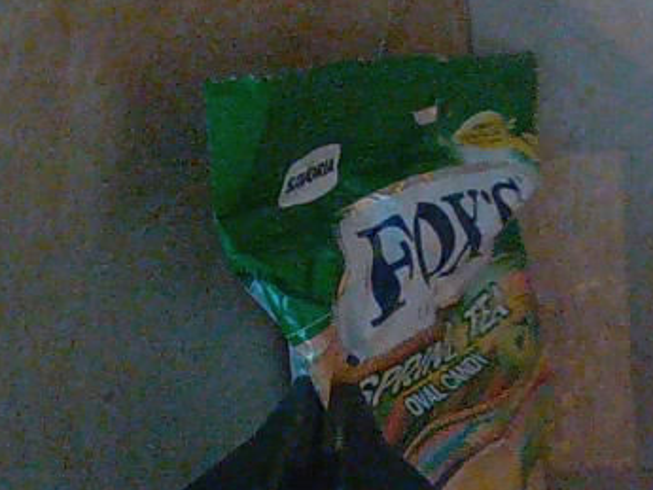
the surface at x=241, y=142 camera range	13.1 cm
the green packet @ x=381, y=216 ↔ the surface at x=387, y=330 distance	2.3 cm
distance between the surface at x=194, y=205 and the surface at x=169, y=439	5.0 cm
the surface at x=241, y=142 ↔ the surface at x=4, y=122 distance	4.1 cm
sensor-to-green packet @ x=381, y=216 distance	15.0 cm
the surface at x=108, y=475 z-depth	14.7 cm
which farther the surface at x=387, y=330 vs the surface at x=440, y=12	the surface at x=440, y=12
